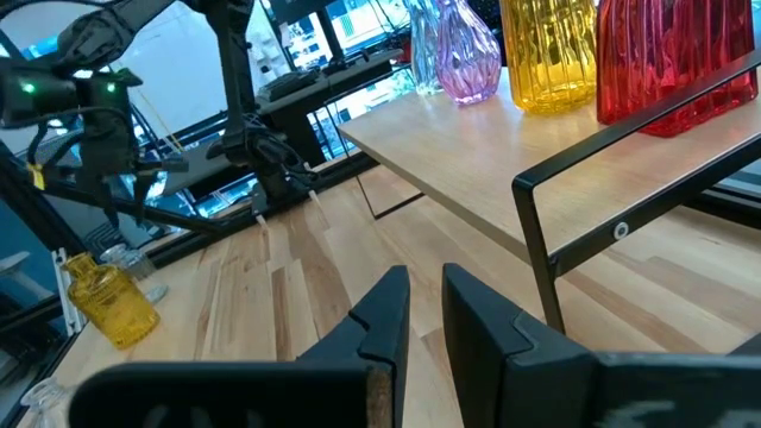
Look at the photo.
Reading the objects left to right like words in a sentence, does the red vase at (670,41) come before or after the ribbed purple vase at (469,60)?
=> after
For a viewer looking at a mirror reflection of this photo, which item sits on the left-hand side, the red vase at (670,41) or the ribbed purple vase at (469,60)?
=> the red vase
